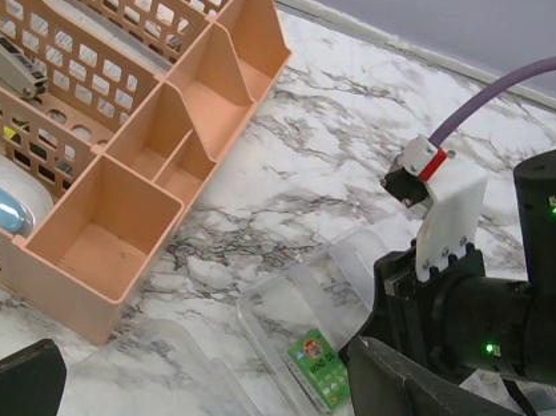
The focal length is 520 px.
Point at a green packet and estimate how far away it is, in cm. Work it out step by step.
Position in the image: (314, 363)
Edges: (297, 340), (343, 401)
Size in pixels = √((343 − 297)² + (401 − 340)²) = 76 px
True size ≈ 5.9 cm
Distance from the camera = focal length × true size ÷ size in pixels = 520 × 5.9 ÷ 76 = 40.4 cm
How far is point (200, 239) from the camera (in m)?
0.430
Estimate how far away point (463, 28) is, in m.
0.622
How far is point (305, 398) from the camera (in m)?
0.406
